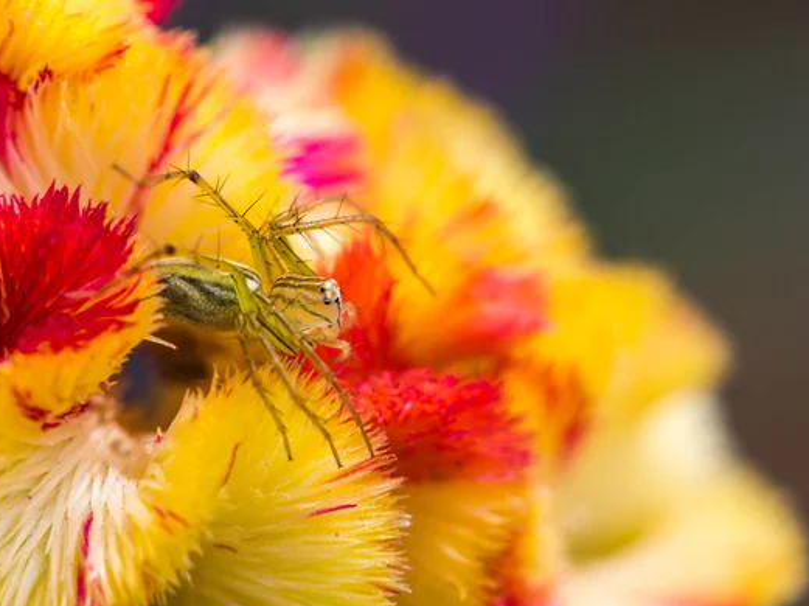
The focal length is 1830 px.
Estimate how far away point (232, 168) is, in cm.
8.4
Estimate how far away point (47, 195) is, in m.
0.079
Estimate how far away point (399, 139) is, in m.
0.110
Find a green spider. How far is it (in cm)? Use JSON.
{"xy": [264, 297], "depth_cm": 8.1}
